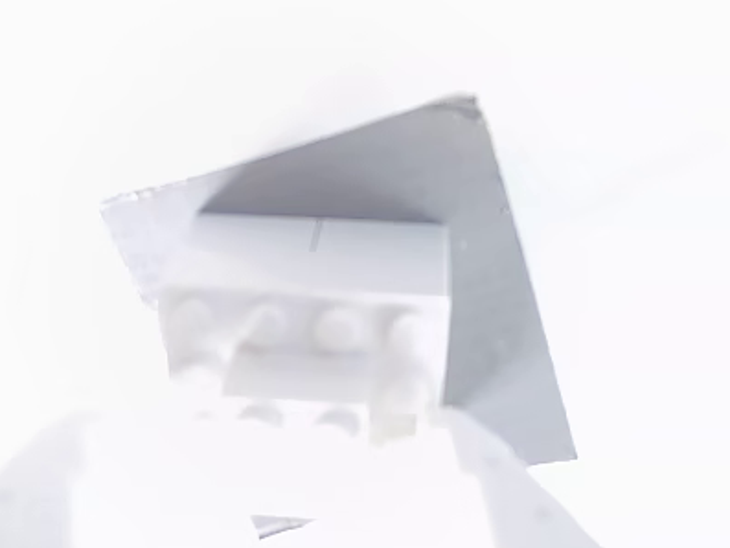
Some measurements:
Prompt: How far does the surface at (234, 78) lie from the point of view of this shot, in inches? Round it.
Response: 5

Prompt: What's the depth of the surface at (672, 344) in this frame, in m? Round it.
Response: 0.13

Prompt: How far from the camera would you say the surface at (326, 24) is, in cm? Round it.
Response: 12

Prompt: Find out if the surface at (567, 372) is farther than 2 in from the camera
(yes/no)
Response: Yes

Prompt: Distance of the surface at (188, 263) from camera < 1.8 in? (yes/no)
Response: No

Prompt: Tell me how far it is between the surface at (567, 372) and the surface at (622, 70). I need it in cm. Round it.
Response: 4

